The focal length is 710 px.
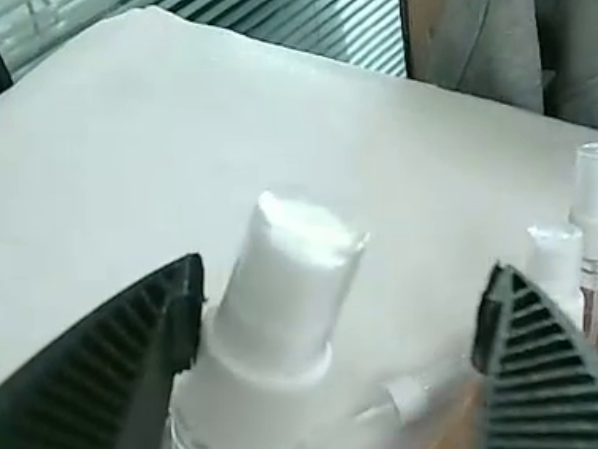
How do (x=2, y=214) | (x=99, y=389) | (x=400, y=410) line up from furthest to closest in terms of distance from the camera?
(x=2, y=214)
(x=400, y=410)
(x=99, y=389)

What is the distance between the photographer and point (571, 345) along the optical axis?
10.6 centimetres

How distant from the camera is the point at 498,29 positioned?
0.54m

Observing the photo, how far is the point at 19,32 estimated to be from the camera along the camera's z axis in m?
0.79

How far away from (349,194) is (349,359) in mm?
143

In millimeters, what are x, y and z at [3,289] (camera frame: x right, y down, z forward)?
(-199, 44, 473)

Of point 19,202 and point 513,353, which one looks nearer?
point 513,353

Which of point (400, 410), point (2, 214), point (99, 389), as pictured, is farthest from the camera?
point (2, 214)

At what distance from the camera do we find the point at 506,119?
0.56 meters

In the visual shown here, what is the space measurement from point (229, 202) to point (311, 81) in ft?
0.55

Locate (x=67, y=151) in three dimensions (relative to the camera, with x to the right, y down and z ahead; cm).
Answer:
(-19.3, -6.1, 58.1)

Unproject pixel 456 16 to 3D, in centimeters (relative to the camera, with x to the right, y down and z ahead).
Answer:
(12.5, -16.6, 57.2)

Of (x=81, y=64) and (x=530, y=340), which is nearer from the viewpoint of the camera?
(x=530, y=340)

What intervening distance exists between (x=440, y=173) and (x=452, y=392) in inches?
7.21

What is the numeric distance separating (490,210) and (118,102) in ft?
1.10

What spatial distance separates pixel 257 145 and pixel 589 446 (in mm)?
489

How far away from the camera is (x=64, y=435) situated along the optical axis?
90mm

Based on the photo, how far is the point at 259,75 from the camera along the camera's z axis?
2.090ft

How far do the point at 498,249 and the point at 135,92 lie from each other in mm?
351

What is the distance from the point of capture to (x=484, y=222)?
19.02 inches

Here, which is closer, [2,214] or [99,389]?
[99,389]

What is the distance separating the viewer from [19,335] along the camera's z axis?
0.44m

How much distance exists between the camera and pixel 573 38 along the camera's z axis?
0.52 metres
